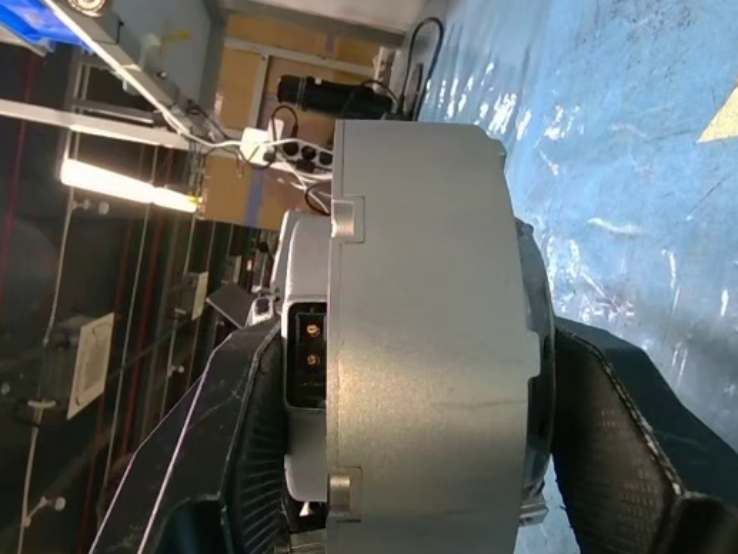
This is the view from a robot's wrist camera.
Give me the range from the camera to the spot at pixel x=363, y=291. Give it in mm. 76 mm.
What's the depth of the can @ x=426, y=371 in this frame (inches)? 2.8 in.
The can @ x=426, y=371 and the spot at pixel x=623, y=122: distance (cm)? 24.2 cm.
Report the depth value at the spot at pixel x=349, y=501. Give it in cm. 7.2 cm.
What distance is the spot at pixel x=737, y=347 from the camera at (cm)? 17.2 cm.
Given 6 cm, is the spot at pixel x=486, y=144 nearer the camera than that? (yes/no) No.
